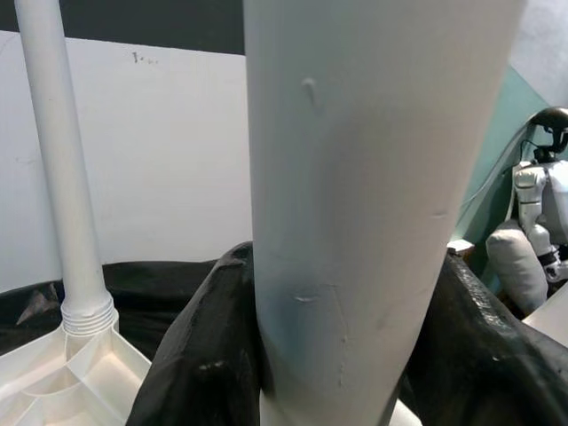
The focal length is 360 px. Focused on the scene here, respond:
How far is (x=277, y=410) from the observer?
0.07 m

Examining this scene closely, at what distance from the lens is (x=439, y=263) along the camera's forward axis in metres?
0.06

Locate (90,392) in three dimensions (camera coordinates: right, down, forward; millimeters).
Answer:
(-175, 159, 315)

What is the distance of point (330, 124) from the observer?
0.06 m

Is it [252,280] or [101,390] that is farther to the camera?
[101,390]

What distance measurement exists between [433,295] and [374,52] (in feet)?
0.14

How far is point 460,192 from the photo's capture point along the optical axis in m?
0.06

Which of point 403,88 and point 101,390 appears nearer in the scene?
point 403,88

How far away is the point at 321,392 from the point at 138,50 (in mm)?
514

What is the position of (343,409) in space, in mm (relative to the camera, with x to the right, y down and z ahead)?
(10, 36, 65)

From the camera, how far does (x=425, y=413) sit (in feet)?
0.21

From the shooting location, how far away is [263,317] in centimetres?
6.5

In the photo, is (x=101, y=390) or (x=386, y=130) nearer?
(x=386, y=130)

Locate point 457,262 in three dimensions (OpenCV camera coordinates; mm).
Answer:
(34, 10, 72)

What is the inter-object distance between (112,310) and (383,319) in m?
0.35

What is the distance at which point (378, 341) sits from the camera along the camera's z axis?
0.199 feet

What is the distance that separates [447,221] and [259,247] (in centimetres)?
3.0

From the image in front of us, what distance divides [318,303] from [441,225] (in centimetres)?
2.3

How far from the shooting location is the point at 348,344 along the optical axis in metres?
0.06

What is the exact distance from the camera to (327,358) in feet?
0.20
